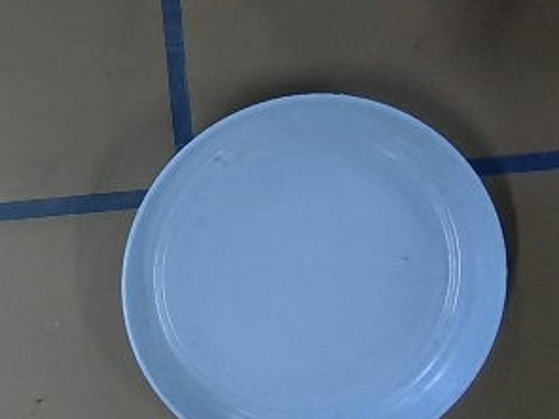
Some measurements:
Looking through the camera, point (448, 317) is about 49.8 cm away.
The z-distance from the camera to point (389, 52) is 47.5 cm.
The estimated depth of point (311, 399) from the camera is 49.9 cm.
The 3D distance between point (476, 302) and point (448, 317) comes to 1.8 cm.
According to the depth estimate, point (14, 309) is 47.4 cm from the camera.
